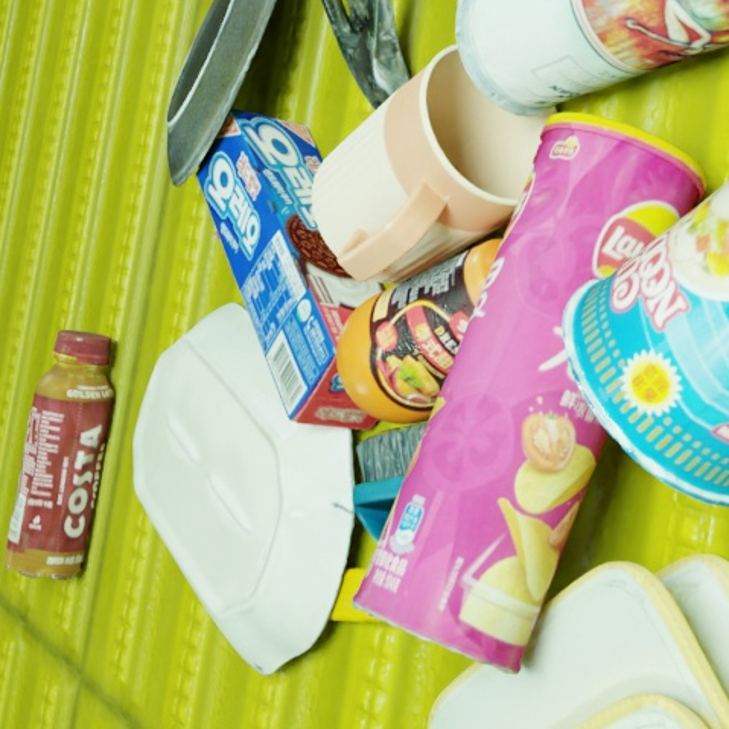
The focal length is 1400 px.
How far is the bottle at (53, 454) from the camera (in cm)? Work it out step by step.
Edges: (85, 331), (41, 576)
Real size across the line of sight ≈ 18.2 cm
Apparent size = √((85 - 41)² + (576 - 331)²) = 249 px
Distance = focal length · real size / apparent size = 1400 · 18.2 / 249 = 102.3 cm
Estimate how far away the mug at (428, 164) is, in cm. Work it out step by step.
Edges: (355, 279), (527, 116)
Real size across the line of sight ≈ 11.3 cm
Apparent size = √((527 - 355)² + (279 - 116)²) = 237 px
Distance = focal length · real size / apparent size = 1400 · 11.3 / 237 = 66.8 cm
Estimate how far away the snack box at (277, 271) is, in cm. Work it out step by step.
Edges: (241, 111), (364, 428)
Real size across the line of sight ≈ 19.3 cm
Apparent size = √((364 - 241)² + (428 - 111)²) = 340 px
Distance = focal length · real size / apparent size = 1400 · 19.3 / 340 = 79.5 cm
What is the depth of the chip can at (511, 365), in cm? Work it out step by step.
Edges: (638, 131), (432, 641)
Real size across the line of sight ≈ 21.8 cm
Apparent size = √((638 - 432)² + (641 - 131)²) = 550 px
Distance = focal length · real size / apparent size = 1400 · 21.8 / 550 = 55.5 cm
